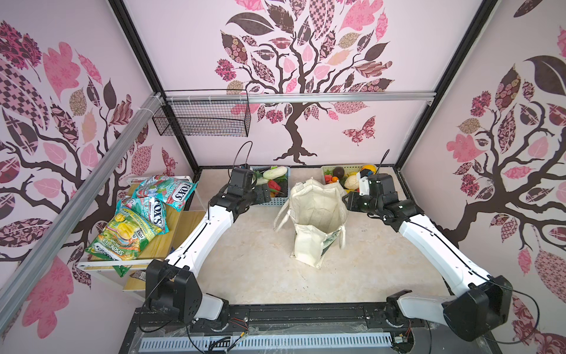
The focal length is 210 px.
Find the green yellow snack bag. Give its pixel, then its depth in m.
(128, 230), 0.550 m
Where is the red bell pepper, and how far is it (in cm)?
(271, 183), 106.3 cm
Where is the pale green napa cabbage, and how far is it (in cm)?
(273, 173), 107.1 cm
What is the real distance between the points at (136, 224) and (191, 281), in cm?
26.8
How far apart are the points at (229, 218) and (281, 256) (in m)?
0.434
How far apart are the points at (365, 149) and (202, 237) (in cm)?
100.5
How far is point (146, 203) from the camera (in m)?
0.600
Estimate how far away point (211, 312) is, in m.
0.604
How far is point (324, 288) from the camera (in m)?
0.824
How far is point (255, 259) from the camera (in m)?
0.902
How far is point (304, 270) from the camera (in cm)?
87.0
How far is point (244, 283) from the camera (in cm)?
84.2
